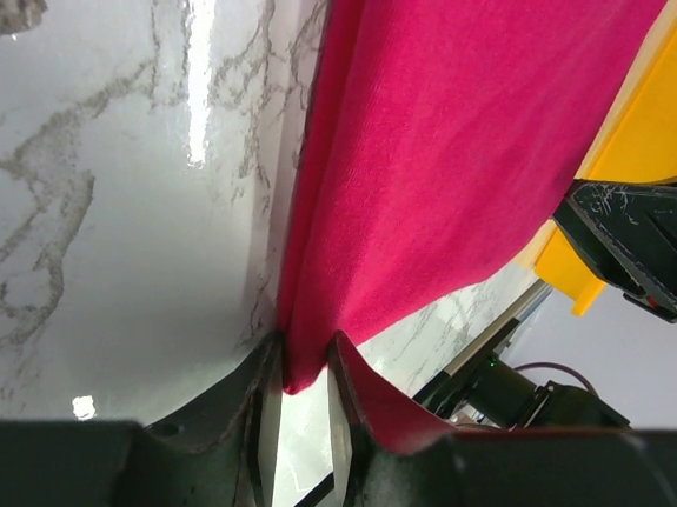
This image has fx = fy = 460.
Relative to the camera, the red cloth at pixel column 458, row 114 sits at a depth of 0.13 metres.
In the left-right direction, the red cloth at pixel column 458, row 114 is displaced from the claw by 0.05 metres right.
